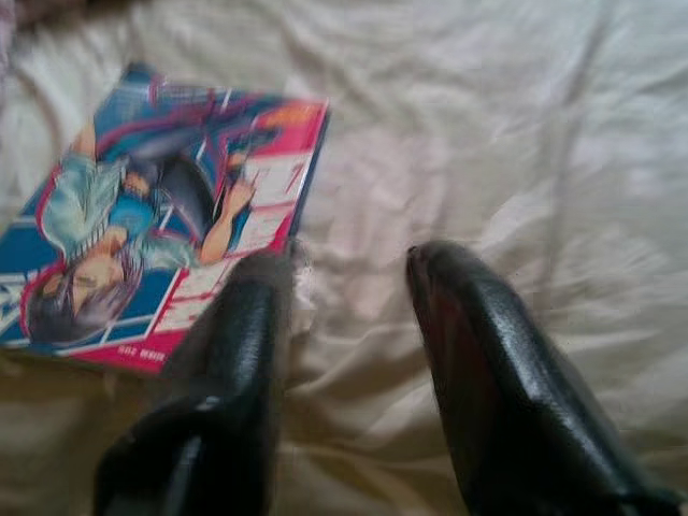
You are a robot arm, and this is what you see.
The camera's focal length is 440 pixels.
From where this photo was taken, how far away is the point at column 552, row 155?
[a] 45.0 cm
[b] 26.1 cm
[b]
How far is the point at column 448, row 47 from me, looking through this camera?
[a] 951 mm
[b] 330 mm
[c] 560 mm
[b]
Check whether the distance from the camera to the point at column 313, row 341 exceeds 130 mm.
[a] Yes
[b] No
[a]
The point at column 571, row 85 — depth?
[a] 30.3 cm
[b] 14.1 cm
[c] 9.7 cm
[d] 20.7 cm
[a]
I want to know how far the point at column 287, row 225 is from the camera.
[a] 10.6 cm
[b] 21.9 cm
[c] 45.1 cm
[b]
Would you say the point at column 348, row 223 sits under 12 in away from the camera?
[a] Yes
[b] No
[a]
